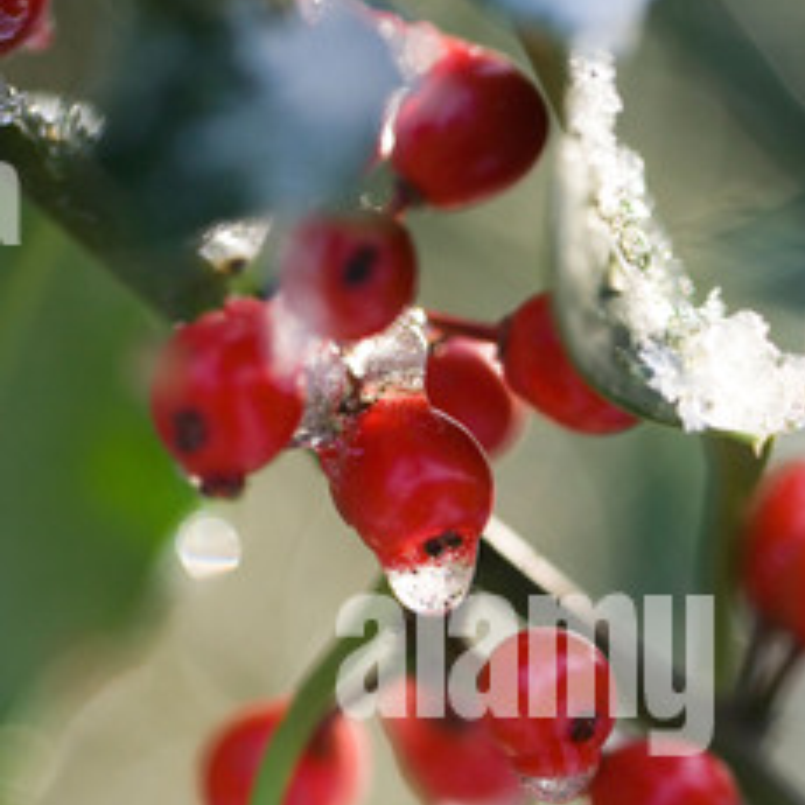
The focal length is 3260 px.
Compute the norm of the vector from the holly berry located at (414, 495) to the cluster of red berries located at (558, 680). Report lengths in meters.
0.015 m
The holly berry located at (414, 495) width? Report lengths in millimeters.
7 mm
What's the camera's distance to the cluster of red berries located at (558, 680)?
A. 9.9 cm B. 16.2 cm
B.
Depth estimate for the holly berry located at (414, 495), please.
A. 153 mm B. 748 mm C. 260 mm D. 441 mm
A.
